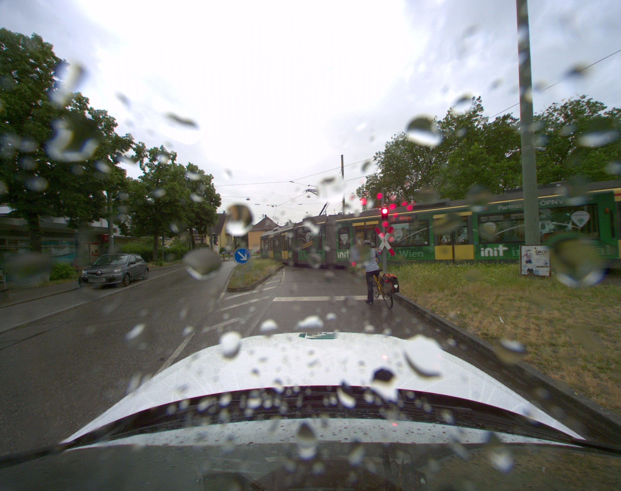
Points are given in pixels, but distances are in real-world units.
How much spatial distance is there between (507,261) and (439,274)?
16.6 ft

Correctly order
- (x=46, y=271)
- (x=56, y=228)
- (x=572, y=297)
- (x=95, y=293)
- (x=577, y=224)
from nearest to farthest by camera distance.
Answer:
(x=572, y=297)
(x=577, y=224)
(x=95, y=293)
(x=46, y=271)
(x=56, y=228)

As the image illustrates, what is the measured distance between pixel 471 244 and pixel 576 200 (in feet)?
11.6

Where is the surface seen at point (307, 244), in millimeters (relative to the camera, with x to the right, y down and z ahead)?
(-524, 34, 15970)

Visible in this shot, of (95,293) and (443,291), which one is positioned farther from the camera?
(95,293)

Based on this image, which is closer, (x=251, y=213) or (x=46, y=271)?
(x=251, y=213)

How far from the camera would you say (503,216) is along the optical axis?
959 cm

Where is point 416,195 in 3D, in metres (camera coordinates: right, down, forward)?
(15.47, -7.24, 35.32)

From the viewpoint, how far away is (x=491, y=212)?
387 inches

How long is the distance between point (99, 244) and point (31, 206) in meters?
12.3

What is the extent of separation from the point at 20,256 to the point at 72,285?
36.0 ft

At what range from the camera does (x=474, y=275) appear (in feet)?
22.2

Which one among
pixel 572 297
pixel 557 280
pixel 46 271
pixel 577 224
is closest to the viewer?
pixel 572 297

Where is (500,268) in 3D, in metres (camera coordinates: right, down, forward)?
(6.25, 0.81, 7.80)

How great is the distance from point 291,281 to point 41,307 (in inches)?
314

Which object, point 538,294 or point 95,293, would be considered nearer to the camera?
point 538,294

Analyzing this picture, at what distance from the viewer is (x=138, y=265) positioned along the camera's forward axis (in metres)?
12.4

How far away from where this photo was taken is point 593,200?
26.8ft

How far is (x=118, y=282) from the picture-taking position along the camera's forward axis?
10580 millimetres

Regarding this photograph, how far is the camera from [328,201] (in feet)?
53.3

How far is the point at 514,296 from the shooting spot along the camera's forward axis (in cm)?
551

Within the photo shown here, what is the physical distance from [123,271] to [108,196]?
10.5 m

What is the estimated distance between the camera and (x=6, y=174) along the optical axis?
10.7 meters
